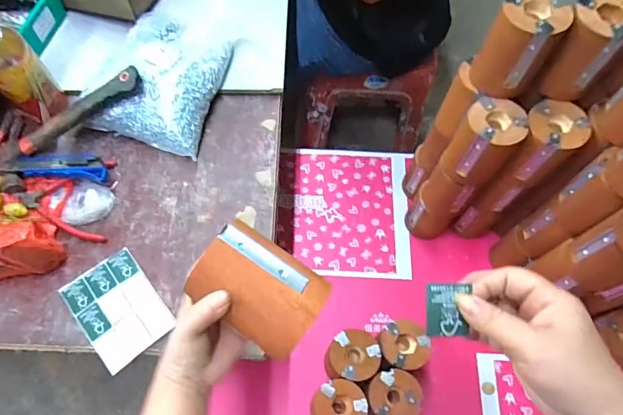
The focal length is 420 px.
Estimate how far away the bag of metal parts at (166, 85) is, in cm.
64.9
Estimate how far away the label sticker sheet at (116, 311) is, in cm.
54.9
